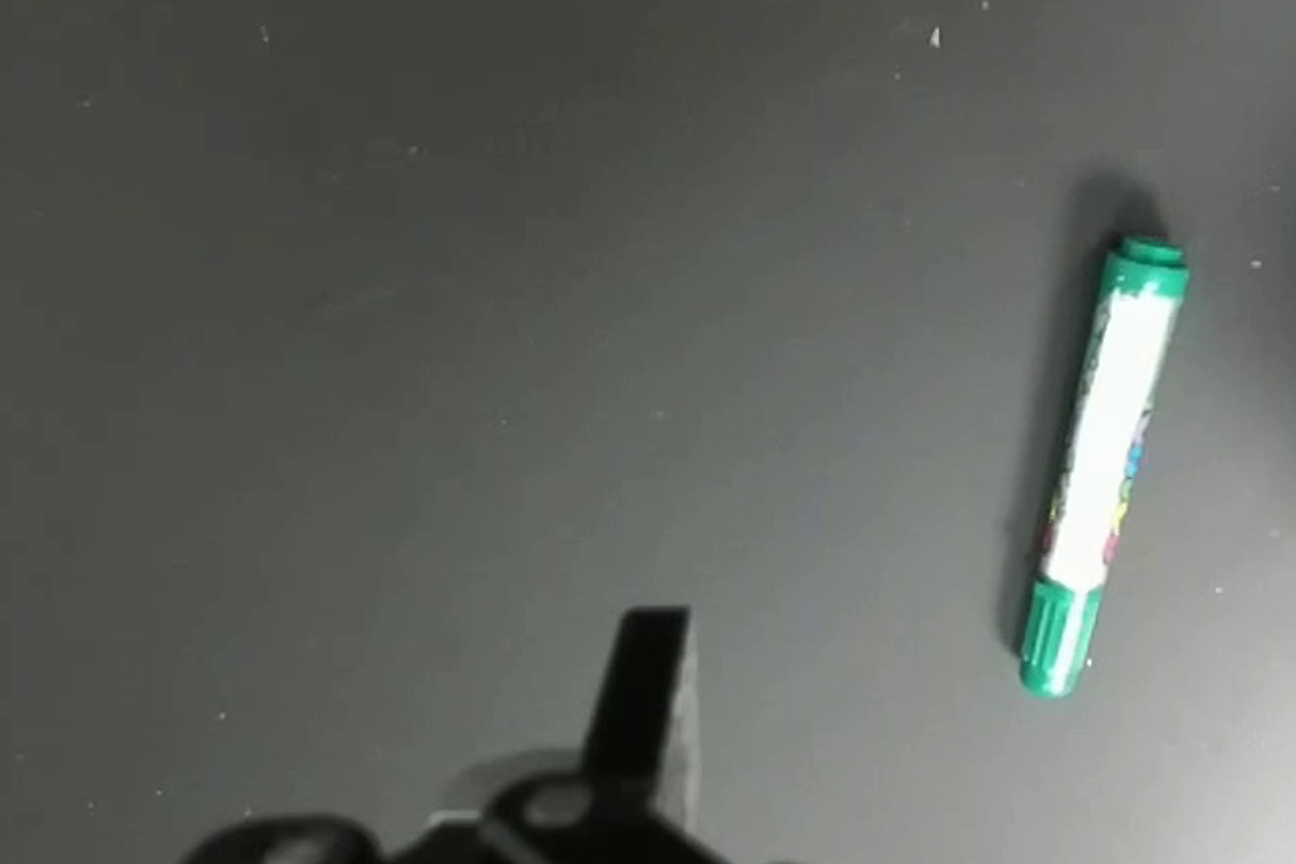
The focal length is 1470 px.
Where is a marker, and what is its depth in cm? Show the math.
Pixel: (1106, 442)
Endpoints: (1039, 696), (1153, 239)
Span in the image = sqrt((1153 - 1039)^2 + (696 - 239)^2) = 471 px
Actual span: about 11.8 cm
Depth = focal length * actual span / span in the image = 1470 * 11.8 / 471 = 36.8 cm
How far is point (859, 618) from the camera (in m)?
0.392
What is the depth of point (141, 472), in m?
0.397
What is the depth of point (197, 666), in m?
0.415
